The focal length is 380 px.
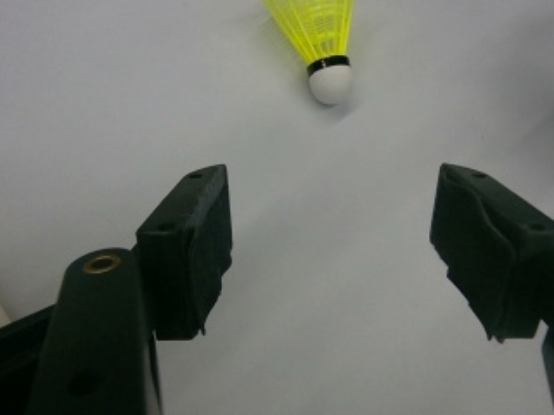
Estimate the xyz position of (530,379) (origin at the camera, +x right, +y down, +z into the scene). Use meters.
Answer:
(0.141, 0.096, 0.196)

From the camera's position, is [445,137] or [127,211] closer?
[127,211]

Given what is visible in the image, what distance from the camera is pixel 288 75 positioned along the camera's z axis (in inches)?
9.75

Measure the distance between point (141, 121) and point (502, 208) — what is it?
0.674ft

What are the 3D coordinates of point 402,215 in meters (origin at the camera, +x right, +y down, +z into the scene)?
(0.076, 0.005, 0.222)

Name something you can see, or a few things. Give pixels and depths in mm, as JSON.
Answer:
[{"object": "shuttlecock", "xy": [321, 38], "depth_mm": 219}]

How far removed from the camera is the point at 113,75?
23.8 cm

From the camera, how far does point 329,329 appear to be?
7.81 inches

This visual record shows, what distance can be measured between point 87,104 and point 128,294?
0.656 feet

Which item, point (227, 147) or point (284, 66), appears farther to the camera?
point (284, 66)

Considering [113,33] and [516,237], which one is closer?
[516,237]

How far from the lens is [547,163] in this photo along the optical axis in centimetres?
24.1

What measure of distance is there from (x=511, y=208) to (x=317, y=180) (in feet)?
0.493

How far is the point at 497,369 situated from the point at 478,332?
2.1cm

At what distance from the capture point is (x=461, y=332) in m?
0.202

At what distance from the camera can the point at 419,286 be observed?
0.685 ft

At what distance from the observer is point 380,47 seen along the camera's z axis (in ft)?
0.858

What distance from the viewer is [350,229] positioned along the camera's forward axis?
0.217 m
